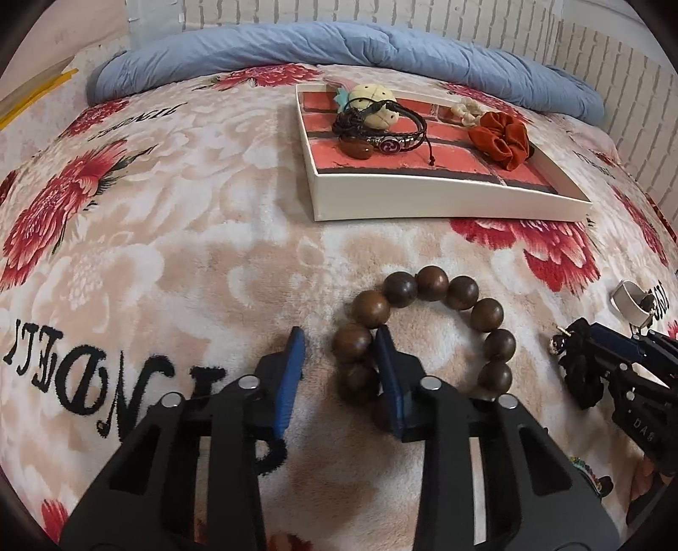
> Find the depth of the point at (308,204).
around 0.175 m
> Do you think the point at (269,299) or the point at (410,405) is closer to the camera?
the point at (410,405)
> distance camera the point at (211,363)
around 0.109 m
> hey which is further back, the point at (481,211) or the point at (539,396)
the point at (481,211)
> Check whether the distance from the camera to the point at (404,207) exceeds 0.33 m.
no
